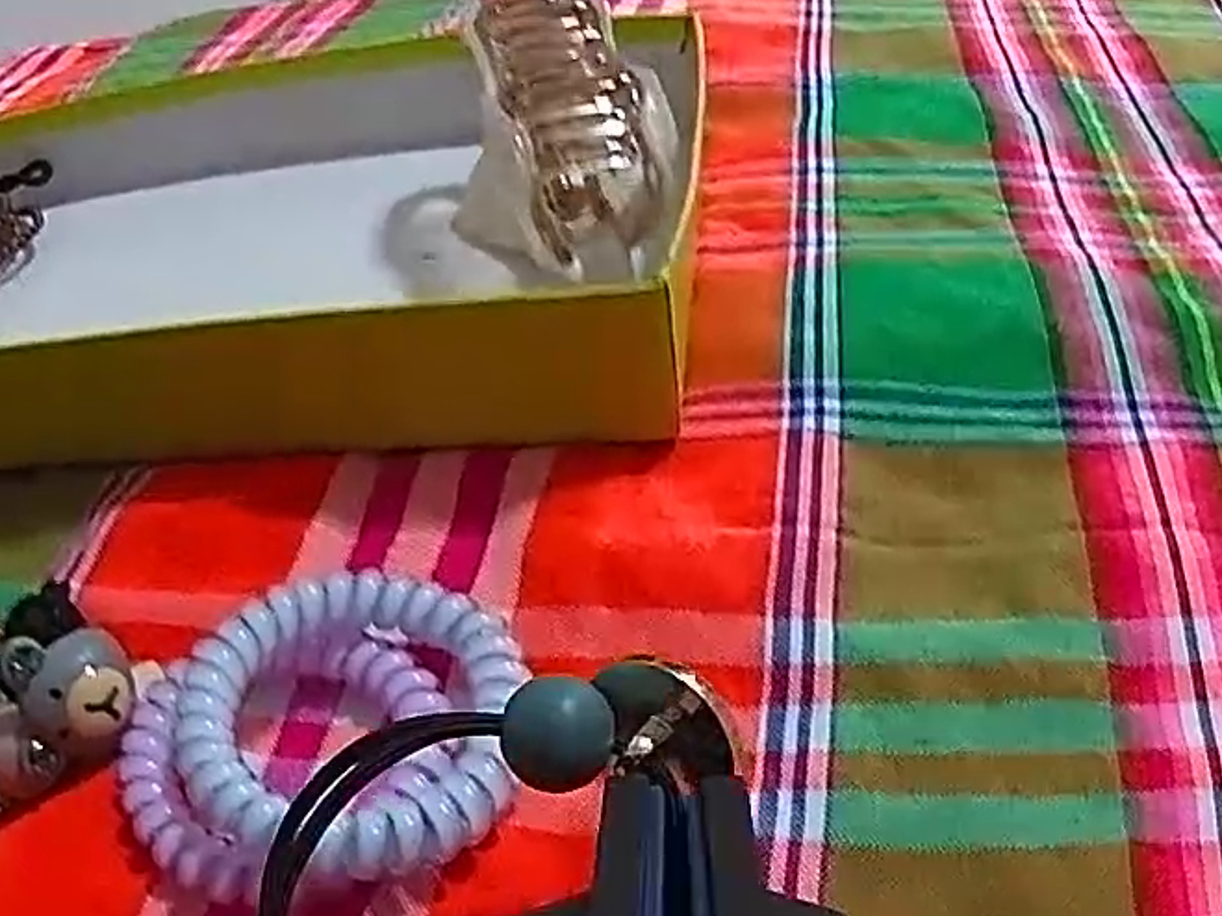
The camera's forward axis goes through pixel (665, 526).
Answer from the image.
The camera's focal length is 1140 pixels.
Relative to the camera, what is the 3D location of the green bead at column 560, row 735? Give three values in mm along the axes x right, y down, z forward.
(-11, 23, 124)
